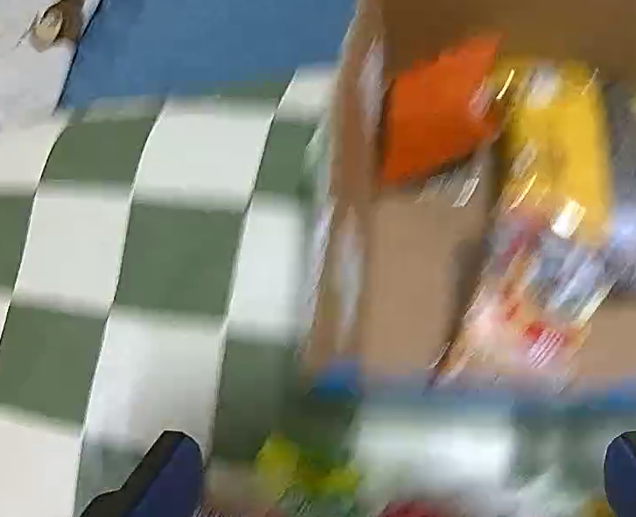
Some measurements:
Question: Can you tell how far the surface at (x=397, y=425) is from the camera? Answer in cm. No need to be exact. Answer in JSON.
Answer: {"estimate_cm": 26}

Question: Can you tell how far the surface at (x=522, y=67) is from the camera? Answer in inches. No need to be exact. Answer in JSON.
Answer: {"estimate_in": 13}

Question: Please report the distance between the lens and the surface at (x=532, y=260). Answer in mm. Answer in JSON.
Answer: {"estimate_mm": 251}

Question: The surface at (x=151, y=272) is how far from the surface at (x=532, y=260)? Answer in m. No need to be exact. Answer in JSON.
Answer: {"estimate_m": 0.21}

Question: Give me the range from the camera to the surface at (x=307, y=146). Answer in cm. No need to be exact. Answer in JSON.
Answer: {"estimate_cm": 33}

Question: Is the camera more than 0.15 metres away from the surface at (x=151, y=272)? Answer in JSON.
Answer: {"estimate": true}

